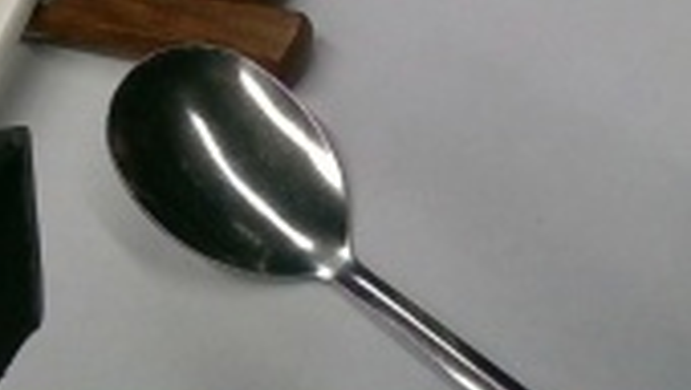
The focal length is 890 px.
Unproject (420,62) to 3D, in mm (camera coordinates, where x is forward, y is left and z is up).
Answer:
(182, -16, 28)

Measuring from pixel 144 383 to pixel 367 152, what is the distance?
0.06 metres

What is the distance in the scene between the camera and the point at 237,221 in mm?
156

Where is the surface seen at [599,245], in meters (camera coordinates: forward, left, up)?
(0.153, -0.044, -0.008)

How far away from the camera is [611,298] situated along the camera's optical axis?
0.485 ft

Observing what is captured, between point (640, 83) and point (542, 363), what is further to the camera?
point (640, 83)

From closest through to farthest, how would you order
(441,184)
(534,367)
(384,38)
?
(534,367)
(441,184)
(384,38)

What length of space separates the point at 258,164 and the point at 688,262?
7.6 cm

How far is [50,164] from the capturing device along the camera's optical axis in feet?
0.58

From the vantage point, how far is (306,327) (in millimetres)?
151

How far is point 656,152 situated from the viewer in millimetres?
163

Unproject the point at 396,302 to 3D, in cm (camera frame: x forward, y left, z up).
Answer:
(15.2, -0.9, -1.8)

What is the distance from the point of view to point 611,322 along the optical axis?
0.477ft

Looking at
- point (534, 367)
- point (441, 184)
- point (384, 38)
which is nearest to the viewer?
point (534, 367)

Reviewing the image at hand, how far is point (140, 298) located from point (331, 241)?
0.114 feet

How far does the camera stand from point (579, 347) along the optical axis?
14.4 centimetres

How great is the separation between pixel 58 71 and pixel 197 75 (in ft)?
0.15

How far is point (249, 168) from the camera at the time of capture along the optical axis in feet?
0.52

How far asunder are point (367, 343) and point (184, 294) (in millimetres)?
33

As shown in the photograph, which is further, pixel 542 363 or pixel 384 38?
pixel 384 38

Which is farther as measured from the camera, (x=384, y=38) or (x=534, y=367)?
(x=384, y=38)

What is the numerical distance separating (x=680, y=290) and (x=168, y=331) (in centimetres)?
8.6

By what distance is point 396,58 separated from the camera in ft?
0.60
